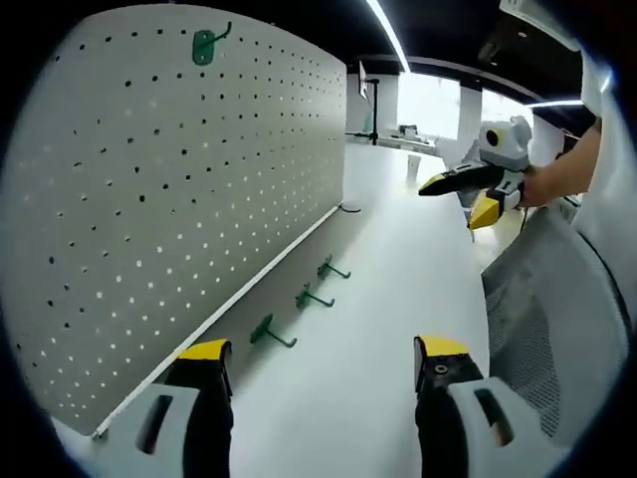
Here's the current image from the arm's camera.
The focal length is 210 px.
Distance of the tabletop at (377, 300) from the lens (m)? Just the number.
0.279
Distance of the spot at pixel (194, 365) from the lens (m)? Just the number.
0.069
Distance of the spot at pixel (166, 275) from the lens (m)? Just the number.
0.167
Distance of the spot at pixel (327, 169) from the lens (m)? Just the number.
0.430
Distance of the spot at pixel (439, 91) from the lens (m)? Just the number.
3.577
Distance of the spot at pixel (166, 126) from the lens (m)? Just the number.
0.124
